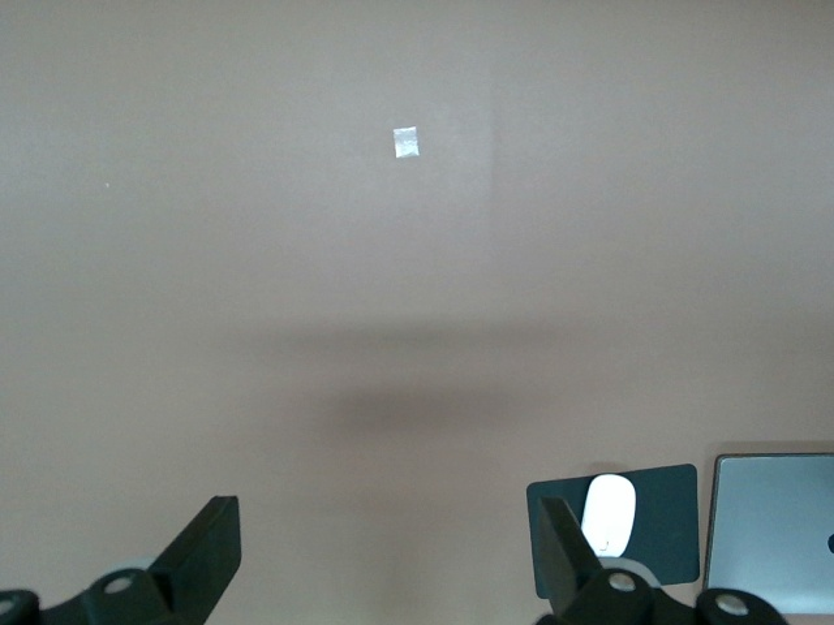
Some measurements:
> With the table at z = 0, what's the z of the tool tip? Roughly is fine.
I'd estimate 41 centimeters.
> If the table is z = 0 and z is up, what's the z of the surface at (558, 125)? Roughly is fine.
Its height is 0 centimeters.
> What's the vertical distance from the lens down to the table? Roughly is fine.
It's 56 centimeters up.
